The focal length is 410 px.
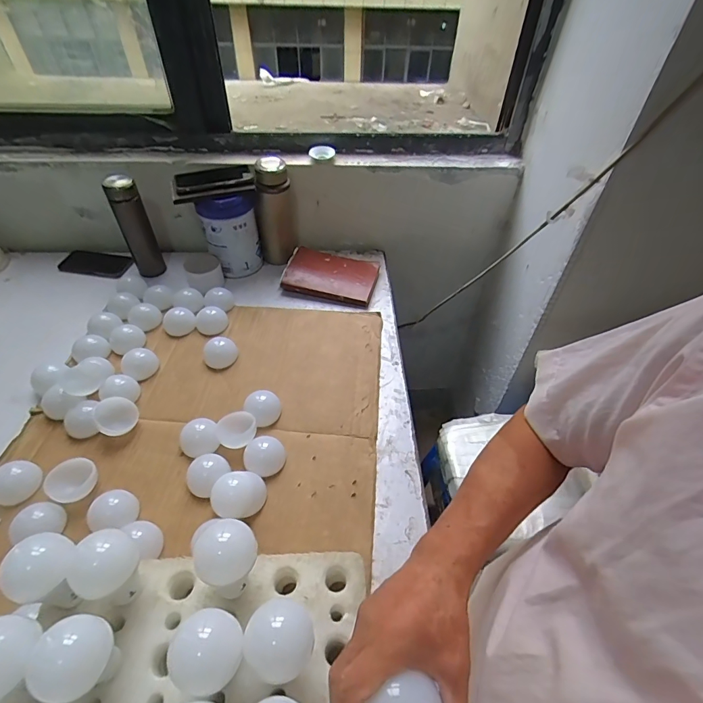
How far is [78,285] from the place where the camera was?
96.3 centimetres

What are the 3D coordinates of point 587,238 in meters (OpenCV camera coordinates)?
(0.442, -0.212, 0.766)

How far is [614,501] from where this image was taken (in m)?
0.259

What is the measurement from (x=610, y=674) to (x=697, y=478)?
13.1cm

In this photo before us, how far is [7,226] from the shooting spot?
1029mm

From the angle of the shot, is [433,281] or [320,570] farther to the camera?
[433,281]

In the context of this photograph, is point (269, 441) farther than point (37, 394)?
No

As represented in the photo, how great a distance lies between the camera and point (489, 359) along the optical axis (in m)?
1.162

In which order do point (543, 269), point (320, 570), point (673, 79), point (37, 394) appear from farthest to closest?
point (543, 269), point (37, 394), point (673, 79), point (320, 570)

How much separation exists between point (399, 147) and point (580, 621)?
0.933 m

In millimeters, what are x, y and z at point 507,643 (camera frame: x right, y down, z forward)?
(119, 221, 310)

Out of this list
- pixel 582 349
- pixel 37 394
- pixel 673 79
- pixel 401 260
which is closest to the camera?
pixel 582 349

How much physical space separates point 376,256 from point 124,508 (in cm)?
75.7

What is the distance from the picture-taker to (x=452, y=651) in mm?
297

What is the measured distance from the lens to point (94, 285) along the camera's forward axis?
3.147 feet

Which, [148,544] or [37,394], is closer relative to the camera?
[148,544]

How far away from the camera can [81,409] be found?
0.695m

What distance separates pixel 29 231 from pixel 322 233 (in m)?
0.742

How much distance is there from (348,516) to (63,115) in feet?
3.495

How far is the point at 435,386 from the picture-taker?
5.017 feet

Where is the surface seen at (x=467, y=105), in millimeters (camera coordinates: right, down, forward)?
(351, -744, 1238)

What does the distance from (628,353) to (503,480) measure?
6.16 inches

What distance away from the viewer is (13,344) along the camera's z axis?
844mm
